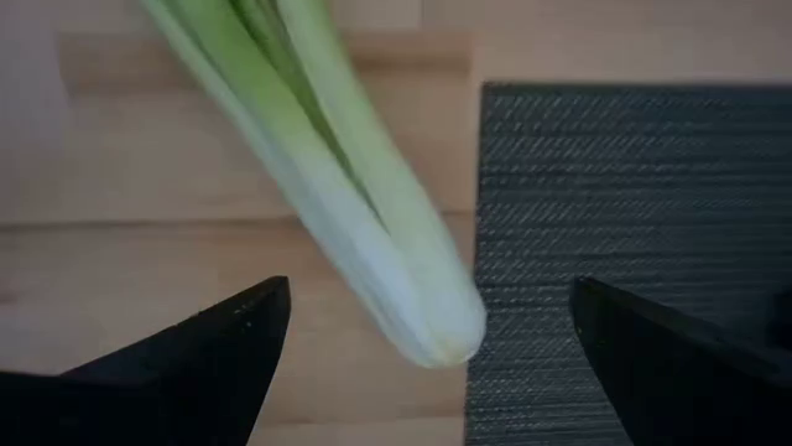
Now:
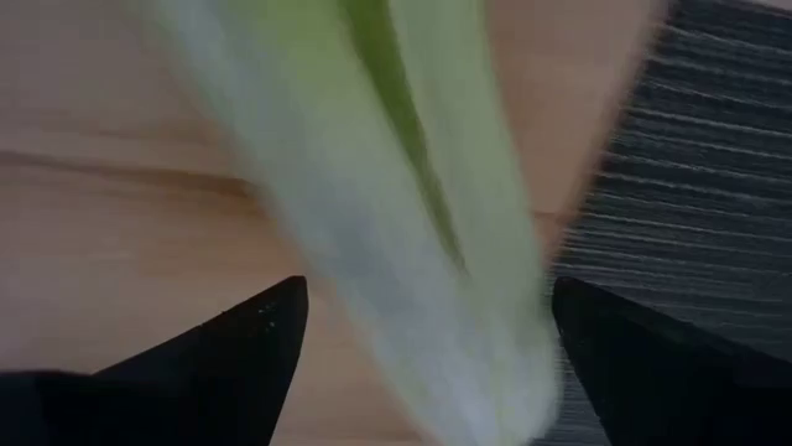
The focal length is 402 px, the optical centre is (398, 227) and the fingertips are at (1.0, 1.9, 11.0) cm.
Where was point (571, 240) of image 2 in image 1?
[483, 225]
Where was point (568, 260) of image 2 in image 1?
[486, 240]
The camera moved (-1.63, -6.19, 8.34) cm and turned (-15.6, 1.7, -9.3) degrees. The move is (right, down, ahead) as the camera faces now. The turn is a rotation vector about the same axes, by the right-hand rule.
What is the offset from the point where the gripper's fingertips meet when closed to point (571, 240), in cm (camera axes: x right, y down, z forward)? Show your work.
Match in image 1: (483, 225)
Lens distortion: small
With the camera's turn undone = (483, 225) rotated by (15.6, -1.7, 9.3) degrees = (482, 127)
Shift in y = 127 − 240 = -113 px
Pixels from centre = 127 − 227 = -100 px
Depth = (focal length × move down − pixels from centre × move ahead) ÷ shift = (402 × (-6.19) − (-100) × 8.34) ÷ (-113) = (-2488.38 − (-834)) ÷ (-113) = -1654.38 ÷ (-113) = 14.6 cm
Right of the camera = (x − centre x) × depth ÷ focal length = (571 − 398) × 14.6 ÷ 402 = 6.3 cm
Down from the camera = (y − centre y) × depth ÷ focal length = (240 − 227) × 14.6 ÷ 402 = 0.5 cm
From the fingertips = (right, down, depth) − fingertips = (6.3, 0.5, 14.6) − (1.0, 1.9, 11.0) = (5.3, -1.4, 3.6) cm
Between the fingers? no
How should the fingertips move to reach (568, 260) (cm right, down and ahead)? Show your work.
Match in image 1: (486, 240)
Lens distortion: small
With the camera's turn undone = (486, 240) rotated by (15.6, -1.7, 9.3) degrees = (481, 143)
Shift in y = 143 − 260 = -117 px
Pixels from centre = 143 − 227 = -84 px
Depth = (focal length × move down − pixels from centre × move ahead) ÷ shift = (402 × (-6.19) − (-84) × 8.34) ÷ (-117) = (-2488.38 − (-700.56)) ÷ (-117) = -1787.82 ÷ (-117) = 15.3 cm
Right of the camera = (x − centre x) × depth ÷ focal length = (568 − 398) × 15.3 ÷ 402 = 6.5 cm
Down from the camera = (y − centre y) × depth ÷ focal length = (260 − 227) × 15.3 ÷ 402 = 1.3 cm
From the fingertips = (right, down, depth) − fingertips = (6.5, 1.3, 15.3) − (1.0, 1.9, 11.0) = (5.5, -0.6, 4.3) cm
Between the fingers? no
